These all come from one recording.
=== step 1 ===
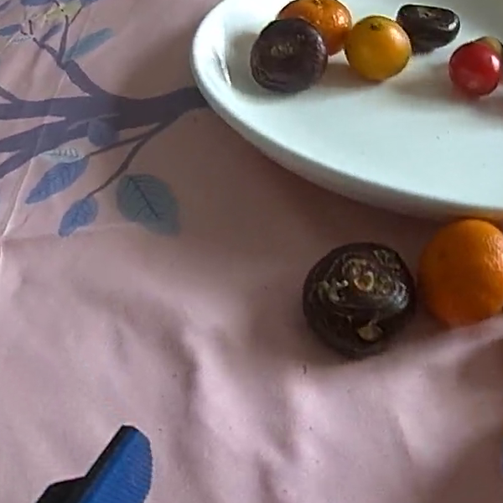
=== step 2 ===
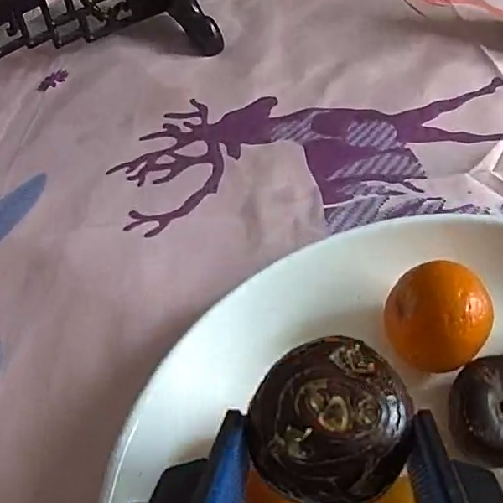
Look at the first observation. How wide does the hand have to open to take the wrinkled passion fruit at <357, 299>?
The wrinkled passion fruit at <357, 299> has a width of 4 centimeters.
